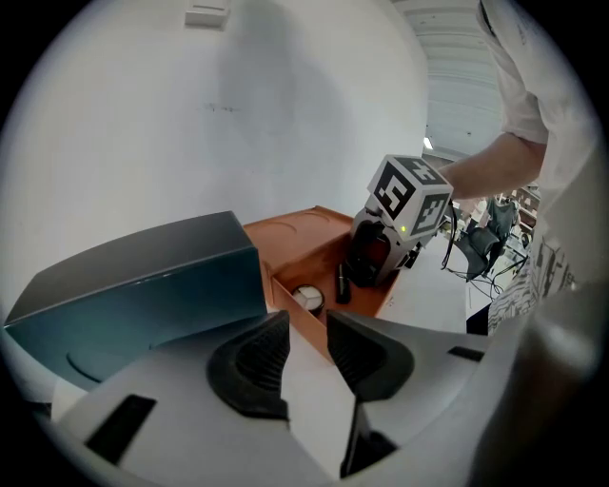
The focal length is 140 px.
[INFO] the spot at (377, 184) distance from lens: 170 mm
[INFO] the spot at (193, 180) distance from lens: 250 mm
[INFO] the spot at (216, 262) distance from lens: 61 mm
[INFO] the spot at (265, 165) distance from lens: 337 mm
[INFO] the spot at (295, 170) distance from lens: 400 mm
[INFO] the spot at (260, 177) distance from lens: 346 mm
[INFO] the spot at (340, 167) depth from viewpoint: 511 mm
